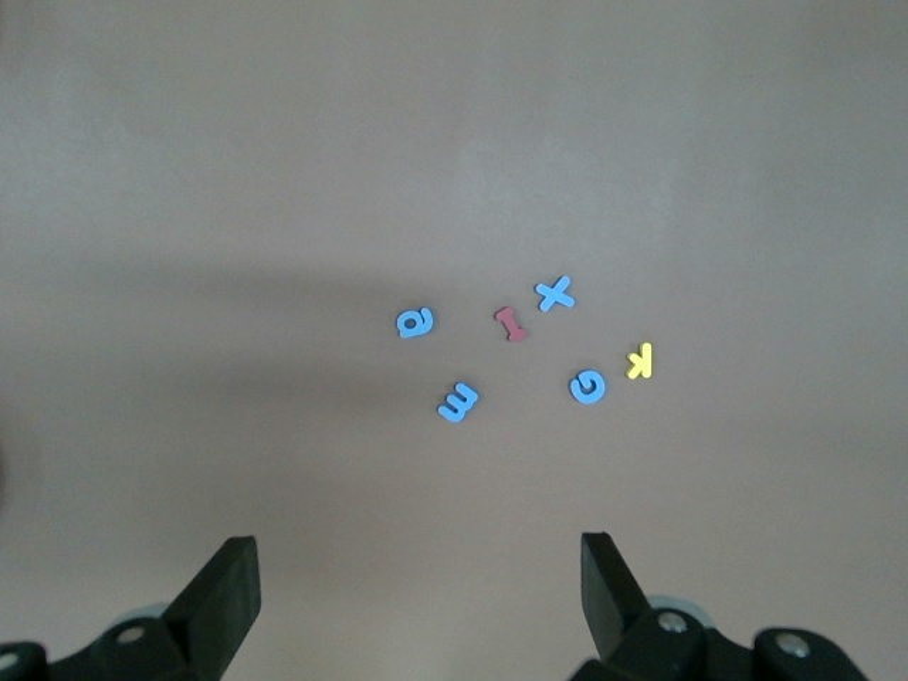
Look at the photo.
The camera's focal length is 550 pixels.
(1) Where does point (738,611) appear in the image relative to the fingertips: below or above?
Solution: below
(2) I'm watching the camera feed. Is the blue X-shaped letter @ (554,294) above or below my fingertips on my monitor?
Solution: above
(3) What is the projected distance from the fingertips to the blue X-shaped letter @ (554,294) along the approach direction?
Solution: 34.9 cm
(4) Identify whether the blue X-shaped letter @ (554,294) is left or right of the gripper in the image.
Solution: right
